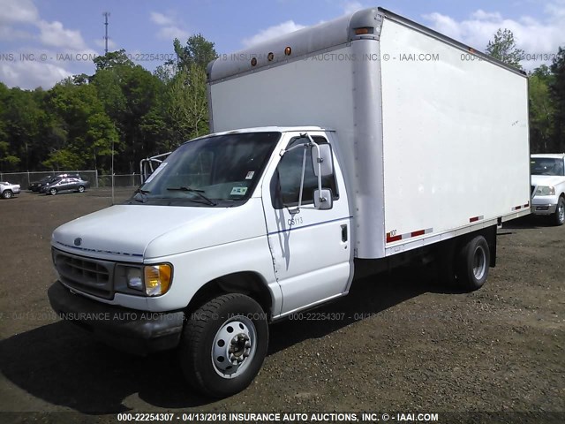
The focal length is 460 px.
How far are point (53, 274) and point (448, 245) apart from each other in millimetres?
6595

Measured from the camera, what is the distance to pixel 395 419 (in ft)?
11.5

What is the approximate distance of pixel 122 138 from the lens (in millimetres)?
67750

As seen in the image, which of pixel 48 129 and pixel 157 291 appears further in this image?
pixel 48 129

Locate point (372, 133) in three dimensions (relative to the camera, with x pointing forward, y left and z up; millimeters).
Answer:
(4699, -906, 790)

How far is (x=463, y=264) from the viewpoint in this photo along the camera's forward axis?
21.5 ft

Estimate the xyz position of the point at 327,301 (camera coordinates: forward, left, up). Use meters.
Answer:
(4.76, -0.46, -0.92)

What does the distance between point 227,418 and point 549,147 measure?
55.6 m

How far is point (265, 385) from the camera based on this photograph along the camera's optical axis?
4.07 metres

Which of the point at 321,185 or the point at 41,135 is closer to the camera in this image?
the point at 321,185

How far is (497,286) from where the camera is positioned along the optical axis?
700 cm

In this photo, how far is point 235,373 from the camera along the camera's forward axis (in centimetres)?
389

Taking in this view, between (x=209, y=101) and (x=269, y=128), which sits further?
(x=209, y=101)

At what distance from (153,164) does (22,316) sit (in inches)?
102

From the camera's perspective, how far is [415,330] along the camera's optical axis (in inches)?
206

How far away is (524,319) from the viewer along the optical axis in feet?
18.2

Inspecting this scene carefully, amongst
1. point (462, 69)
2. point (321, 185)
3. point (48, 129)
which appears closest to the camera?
point (321, 185)

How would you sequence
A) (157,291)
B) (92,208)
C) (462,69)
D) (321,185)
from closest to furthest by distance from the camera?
(157,291) → (321,185) → (462,69) → (92,208)

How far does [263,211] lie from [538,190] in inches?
447

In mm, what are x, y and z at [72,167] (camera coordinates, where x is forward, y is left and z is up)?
(59406, 26806, 5700)

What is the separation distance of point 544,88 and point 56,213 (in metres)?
57.0

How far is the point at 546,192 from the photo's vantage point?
12719mm

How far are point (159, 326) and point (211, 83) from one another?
3974 millimetres
